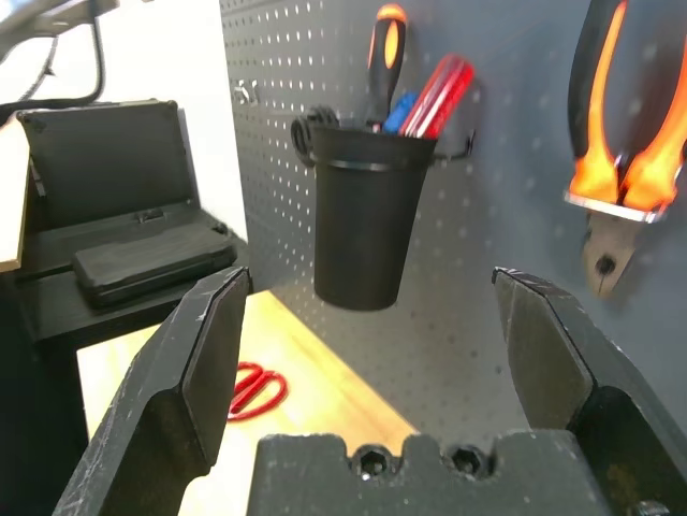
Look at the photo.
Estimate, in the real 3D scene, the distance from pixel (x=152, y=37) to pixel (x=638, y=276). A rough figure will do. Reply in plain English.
Best guess: 57 inches.

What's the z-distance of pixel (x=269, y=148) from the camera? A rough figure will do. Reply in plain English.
23 inches from the camera.

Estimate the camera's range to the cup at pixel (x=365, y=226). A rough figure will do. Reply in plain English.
11 inches, roughly.

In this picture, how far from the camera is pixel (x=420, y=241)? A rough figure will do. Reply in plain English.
Around 14 inches.

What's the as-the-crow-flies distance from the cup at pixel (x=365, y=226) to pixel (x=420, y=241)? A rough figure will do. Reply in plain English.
roughly 4 inches

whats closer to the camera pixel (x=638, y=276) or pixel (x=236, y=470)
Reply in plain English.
pixel (x=638, y=276)

